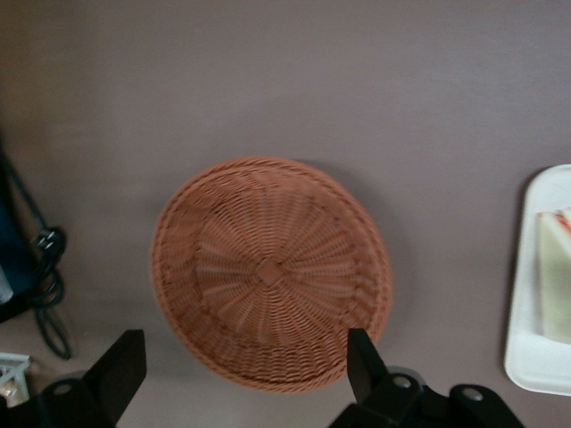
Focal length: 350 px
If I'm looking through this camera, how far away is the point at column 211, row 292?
473 millimetres from the camera.
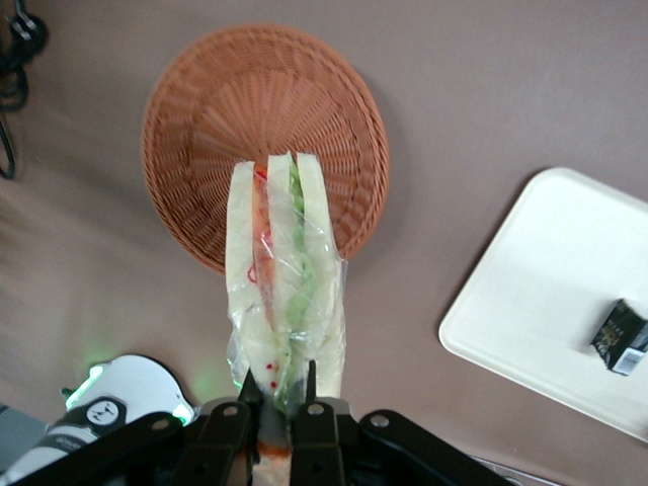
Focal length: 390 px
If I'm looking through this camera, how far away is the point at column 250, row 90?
461 millimetres from the camera.
